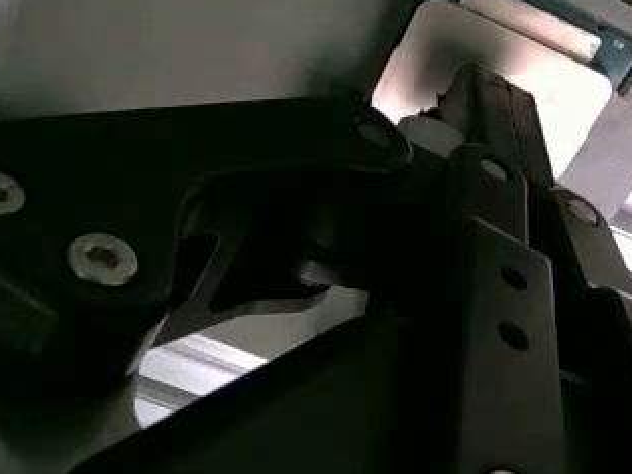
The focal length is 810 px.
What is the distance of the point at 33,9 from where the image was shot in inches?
6.97

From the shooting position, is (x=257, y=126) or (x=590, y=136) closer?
(x=257, y=126)

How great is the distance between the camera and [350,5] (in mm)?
165

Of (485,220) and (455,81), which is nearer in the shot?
(485,220)

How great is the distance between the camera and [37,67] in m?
0.186

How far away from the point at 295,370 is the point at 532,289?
0.030 metres

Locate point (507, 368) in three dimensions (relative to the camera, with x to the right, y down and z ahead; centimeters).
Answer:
(1.9, 1.3, 7.7)

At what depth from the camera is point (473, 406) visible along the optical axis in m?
0.071

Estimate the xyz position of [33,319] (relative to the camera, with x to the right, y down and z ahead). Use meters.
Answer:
(-0.024, 0.007, 0.072)

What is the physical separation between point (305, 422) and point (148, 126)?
0.042 meters

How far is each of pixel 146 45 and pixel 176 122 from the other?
0.085 m

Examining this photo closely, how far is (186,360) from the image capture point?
246mm

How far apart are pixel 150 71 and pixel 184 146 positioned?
9.2cm

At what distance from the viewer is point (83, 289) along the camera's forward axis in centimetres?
7.4

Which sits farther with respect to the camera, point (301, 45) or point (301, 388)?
point (301, 45)

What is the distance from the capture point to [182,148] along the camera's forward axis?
0.096 m

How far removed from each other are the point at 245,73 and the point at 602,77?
3.04 inches

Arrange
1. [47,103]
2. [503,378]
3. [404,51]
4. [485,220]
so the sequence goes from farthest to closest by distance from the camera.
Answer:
[47,103], [404,51], [485,220], [503,378]

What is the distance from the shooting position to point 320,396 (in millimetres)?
76

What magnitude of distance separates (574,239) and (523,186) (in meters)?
0.011

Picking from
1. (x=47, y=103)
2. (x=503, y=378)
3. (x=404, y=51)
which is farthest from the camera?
(x=47, y=103)

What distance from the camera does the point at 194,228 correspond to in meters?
0.097

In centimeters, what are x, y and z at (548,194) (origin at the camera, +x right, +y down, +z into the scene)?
(3.7, -0.7, 12.3)
